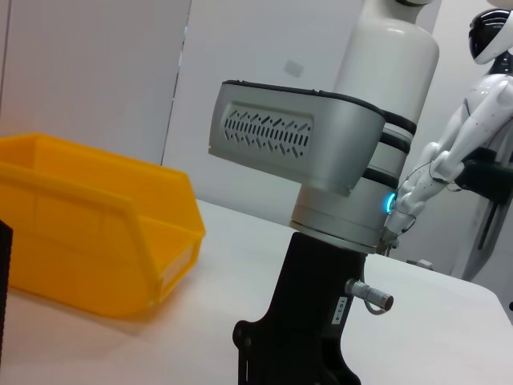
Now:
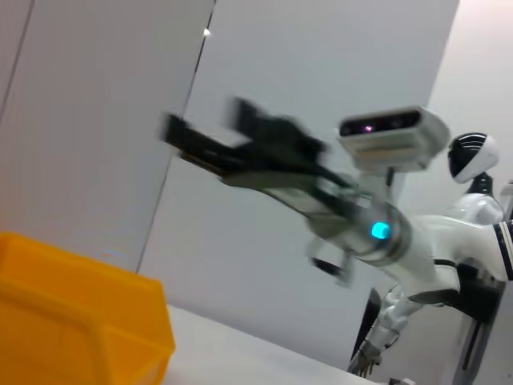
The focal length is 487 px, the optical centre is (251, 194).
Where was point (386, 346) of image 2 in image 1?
[403, 231]
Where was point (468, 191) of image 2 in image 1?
[489, 72]
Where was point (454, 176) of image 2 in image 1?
[476, 56]
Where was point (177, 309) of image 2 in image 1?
[202, 202]
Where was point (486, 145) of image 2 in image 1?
[508, 22]
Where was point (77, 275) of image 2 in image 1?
[106, 170]
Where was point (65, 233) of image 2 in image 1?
[87, 132]
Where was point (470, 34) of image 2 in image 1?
out of view
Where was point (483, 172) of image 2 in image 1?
[506, 51]
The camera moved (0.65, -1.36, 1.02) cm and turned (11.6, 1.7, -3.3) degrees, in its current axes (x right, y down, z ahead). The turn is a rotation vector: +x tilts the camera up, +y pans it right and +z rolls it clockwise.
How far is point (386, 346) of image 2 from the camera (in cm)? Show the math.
Match in image 1: (403, 231)
Lens distortion: small
Without the rotation = (403, 231) rotated by (-11.6, -1.7, 3.3) degrees = (387, 341)
Parallax in y = 341 - 346 = -5 px, too small to triangulate
Depth ≈ 196.1 cm
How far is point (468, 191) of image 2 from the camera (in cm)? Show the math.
Match in image 1: (489, 72)
Lens distortion: small
Without the rotation = (489, 72) rotated by (-11.6, -1.7, 3.3) degrees = (469, 187)
Parallax in y = 187 - 191 = -4 px, too small to triangulate
Depth ≈ 204.4 cm
